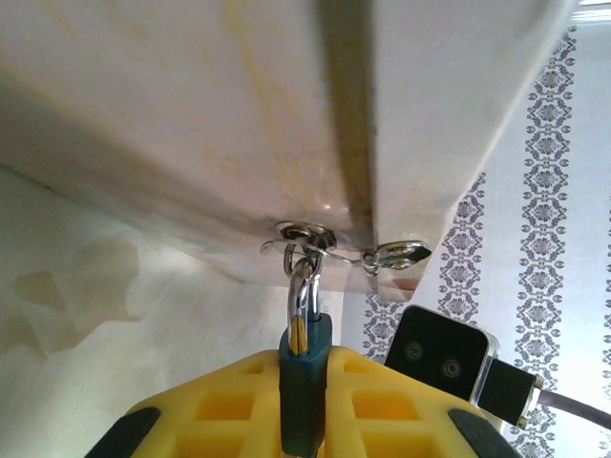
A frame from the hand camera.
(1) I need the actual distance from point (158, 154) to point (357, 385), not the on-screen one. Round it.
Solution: 2 inches or so.
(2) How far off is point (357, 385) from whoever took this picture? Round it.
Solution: I'd estimate 3 inches.
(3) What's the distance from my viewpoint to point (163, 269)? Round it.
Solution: Depth: 5 inches.
